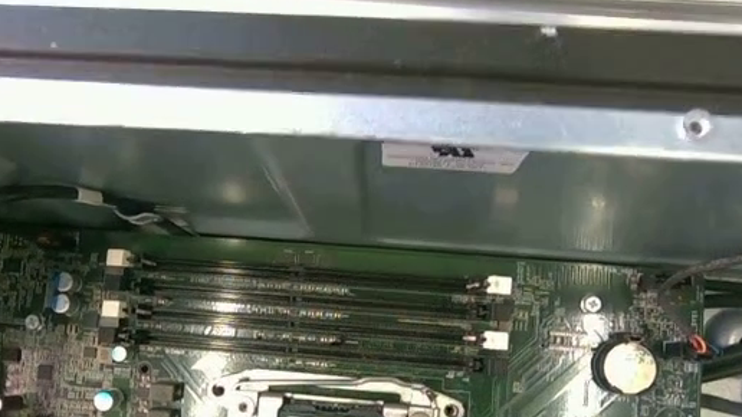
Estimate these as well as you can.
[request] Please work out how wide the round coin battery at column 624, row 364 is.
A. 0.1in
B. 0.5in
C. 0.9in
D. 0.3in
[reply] C
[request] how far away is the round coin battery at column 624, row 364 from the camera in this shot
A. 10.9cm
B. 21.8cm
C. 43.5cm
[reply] B
